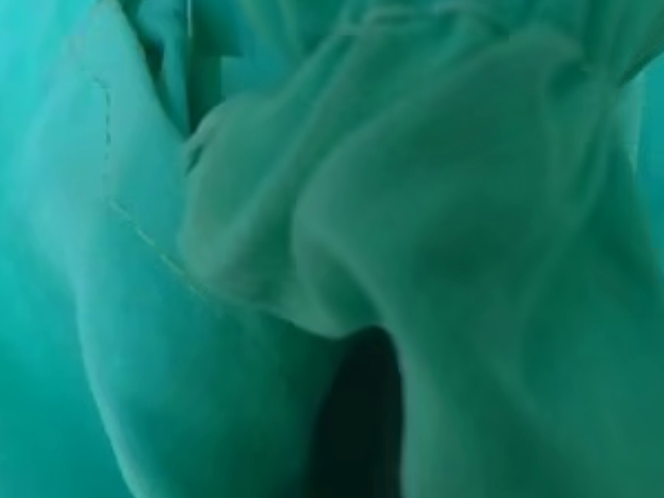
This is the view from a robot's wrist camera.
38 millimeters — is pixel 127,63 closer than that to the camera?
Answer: No
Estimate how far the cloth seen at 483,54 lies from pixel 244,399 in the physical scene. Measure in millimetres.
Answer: 38
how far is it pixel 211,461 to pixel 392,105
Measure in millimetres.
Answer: 37
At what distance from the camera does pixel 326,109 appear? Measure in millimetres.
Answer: 68
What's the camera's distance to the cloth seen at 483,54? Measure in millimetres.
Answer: 65
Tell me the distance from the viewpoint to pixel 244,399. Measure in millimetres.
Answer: 81
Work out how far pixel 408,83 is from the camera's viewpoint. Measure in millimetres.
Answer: 66
